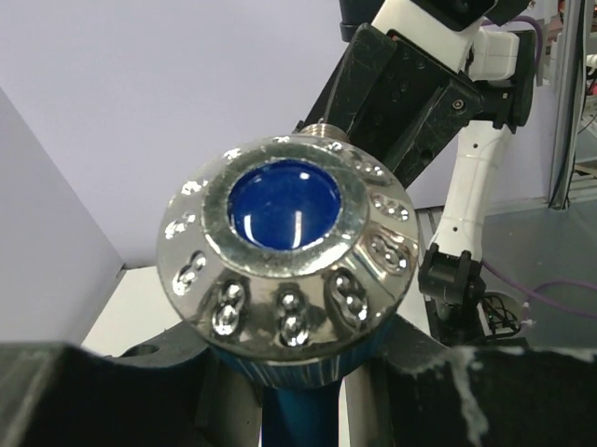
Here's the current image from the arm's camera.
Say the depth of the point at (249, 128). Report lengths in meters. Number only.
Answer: 0.806
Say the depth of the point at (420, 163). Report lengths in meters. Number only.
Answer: 0.228
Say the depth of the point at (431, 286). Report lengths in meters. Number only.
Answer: 0.555
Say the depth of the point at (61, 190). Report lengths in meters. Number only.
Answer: 0.898
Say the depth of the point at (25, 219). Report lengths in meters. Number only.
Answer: 0.807
